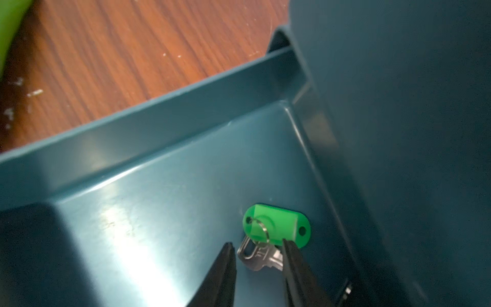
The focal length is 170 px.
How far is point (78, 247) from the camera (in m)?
0.102
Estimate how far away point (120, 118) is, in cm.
6.6
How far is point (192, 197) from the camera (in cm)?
12.2
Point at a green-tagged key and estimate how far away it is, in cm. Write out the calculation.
Pixel: (271, 224)
Endpoints: (243, 218), (310, 234)
Size in the image = sqrt((310 - 243)^2 + (234 - 218)^2) = 69 px
Actual size ≈ 5.1 cm
Distance from the camera = focal length * actual size / size in the image = 170 * 5.1 / 69 = 12.6 cm
